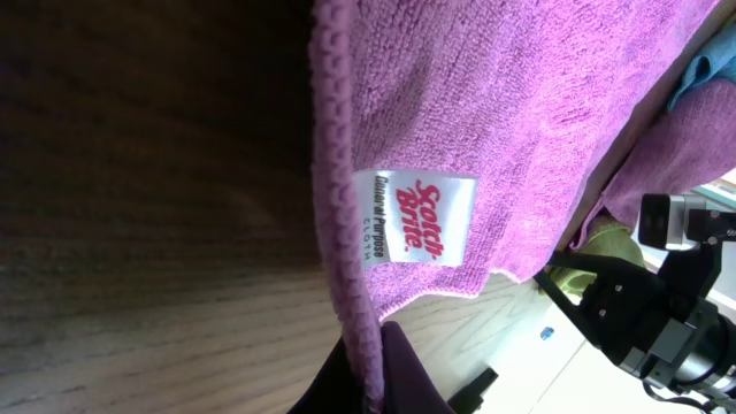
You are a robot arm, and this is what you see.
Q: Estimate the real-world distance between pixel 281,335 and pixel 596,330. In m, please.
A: 0.253 meters
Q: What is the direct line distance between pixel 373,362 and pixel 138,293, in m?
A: 0.043 meters
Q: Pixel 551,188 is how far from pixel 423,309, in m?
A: 0.089 meters
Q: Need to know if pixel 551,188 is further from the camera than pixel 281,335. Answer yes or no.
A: yes
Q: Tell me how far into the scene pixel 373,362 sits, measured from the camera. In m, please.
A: 0.066 meters
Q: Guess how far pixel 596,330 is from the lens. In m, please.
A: 0.268 meters
